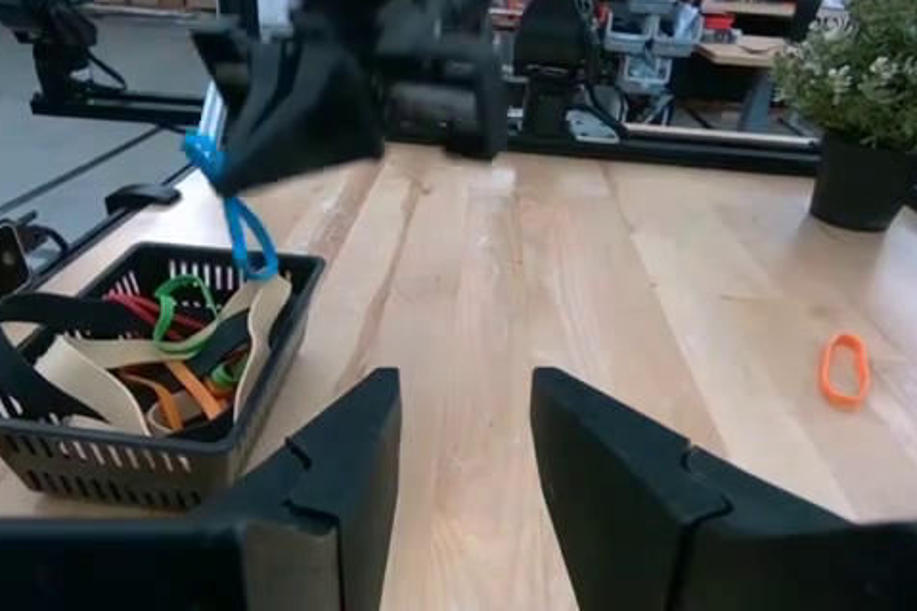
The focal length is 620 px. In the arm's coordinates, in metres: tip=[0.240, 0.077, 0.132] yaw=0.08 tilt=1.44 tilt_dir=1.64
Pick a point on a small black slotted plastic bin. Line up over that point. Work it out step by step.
Small black slotted plastic bin: pixel (75, 462)
Going straight down, the gripper lands: below the image
Offset right in the image ≈ -0.136 m
Offset up in the image ≈ 0.093 m
Image right, in the arm's axes = (cos(yaw), sin(yaw)) = (cos(0.08), sin(0.08)) = (0.997, 0.080)
Image up, in the arm's axes = (-sin(yaw), cos(yaw)) = (-0.080, 0.997)
Move = offset right × image right + offset up × image up = -0.136 × (0.997, 0.080) + 0.093 × (-0.080, 0.997) = (-0.143, 0.082) m
New position = tip + move = (0.240, 0.077) + (-0.143, 0.082) = (0.097, 0.159) m
Length of the move = √((-0.143)² + 0.082²) = 0.165 m
Lined up already (within 0.02 m)? 0.165 ≥ 0.02, so no
